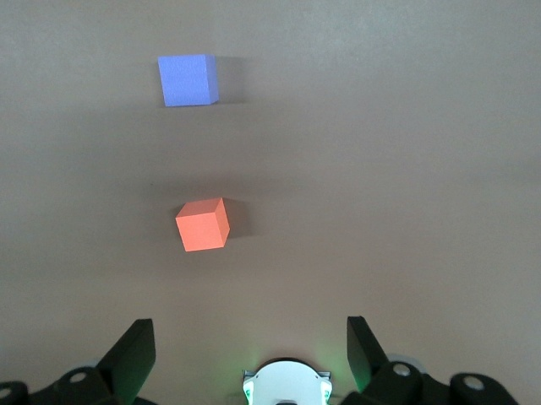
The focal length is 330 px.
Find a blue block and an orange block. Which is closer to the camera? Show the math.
Blue block: at (188, 76), depth ≈ 40.7 cm
Orange block: at (201, 219), depth ≈ 48.8 cm
Comparison: 40.7 < 48.8
Answer: blue block
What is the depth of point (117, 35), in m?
0.45
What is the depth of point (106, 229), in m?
0.57
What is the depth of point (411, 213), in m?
0.54
